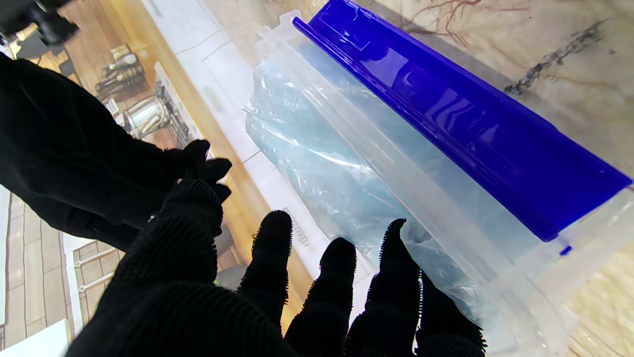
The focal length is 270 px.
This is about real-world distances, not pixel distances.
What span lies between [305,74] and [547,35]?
3.68 inches

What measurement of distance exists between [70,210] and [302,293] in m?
0.320

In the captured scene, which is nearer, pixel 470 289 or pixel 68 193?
pixel 470 289

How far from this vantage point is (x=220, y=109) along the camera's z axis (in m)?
0.582

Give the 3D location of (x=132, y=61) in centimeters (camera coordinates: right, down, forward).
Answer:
(-41.3, -29.4, 62.7)

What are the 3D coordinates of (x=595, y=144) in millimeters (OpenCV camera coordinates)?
(102, -16, 95)

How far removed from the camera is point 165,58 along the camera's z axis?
63.2 centimetres

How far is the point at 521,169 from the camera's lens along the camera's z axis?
89 mm

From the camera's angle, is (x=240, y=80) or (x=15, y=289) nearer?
(x=15, y=289)

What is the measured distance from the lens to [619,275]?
0.111m

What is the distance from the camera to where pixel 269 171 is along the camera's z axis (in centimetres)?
51.3

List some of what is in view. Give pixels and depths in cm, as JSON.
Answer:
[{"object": "blue panel", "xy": [460, 124], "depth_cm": 10.2}]

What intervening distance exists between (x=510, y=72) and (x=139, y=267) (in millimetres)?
145

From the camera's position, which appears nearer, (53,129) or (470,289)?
(470,289)

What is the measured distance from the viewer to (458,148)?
0.323 ft

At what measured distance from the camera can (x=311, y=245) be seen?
1.460ft

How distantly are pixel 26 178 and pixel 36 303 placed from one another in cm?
42.7

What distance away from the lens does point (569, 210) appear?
0.263 feet
